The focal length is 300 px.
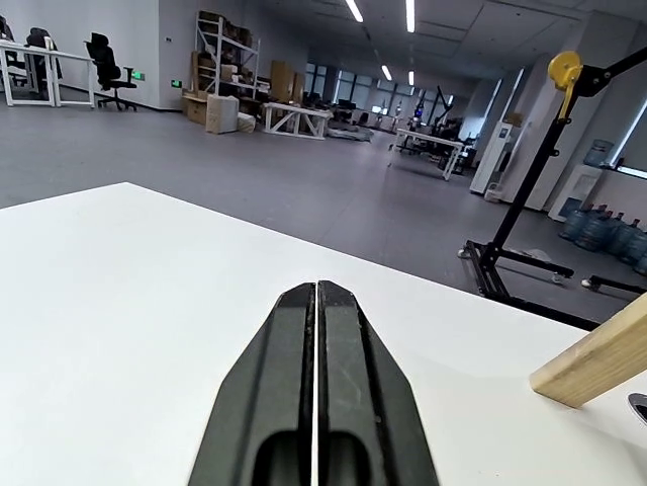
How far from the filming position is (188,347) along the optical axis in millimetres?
234

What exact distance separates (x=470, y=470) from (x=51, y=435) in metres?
0.245

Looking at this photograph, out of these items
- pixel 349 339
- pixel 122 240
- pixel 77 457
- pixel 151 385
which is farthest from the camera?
pixel 122 240

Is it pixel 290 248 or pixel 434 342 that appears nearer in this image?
pixel 434 342

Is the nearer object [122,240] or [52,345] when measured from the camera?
[52,345]

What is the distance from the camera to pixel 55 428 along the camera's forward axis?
6.54 inches

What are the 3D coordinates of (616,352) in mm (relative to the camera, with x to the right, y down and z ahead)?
(214, 64, 223)

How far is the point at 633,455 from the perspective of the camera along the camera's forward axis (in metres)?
0.229

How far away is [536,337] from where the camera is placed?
1.138 ft

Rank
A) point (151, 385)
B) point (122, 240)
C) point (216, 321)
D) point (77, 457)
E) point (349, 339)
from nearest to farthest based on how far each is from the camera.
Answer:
point (349, 339) < point (77, 457) < point (151, 385) < point (216, 321) < point (122, 240)

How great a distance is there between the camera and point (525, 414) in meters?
0.244

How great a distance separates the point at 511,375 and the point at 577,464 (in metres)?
0.080

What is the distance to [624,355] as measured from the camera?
0.728 ft

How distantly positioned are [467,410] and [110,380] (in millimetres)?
253

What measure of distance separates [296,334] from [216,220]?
410 mm

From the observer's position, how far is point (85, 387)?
0.191 meters

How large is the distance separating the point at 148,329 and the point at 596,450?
35.4 centimetres

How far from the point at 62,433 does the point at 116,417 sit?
2.6 centimetres

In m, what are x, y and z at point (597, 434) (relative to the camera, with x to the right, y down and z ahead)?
(0.218, 0.135, 0.241)

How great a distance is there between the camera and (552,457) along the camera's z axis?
0.215 metres

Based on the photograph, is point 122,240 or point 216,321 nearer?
point 216,321

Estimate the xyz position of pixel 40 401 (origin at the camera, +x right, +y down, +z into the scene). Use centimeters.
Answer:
(-16.5, 7.9, 17.7)

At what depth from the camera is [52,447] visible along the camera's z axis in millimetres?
157
